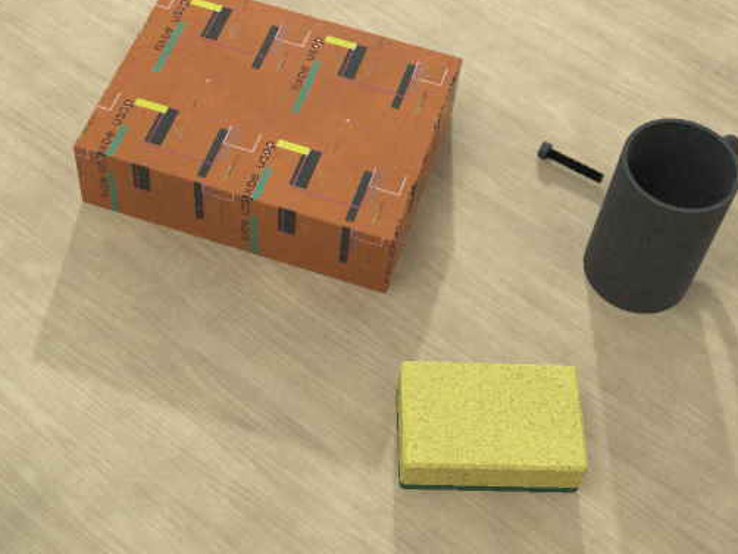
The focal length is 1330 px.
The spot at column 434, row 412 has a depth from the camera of 77.4 cm.
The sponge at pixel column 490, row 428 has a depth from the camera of 77.1 cm.
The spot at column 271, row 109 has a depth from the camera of 85.6 cm.
